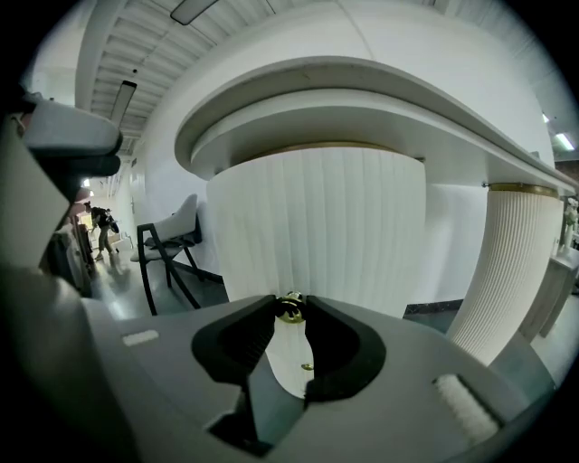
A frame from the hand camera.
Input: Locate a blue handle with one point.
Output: no blue handle in view
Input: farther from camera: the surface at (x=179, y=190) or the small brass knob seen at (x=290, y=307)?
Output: the surface at (x=179, y=190)
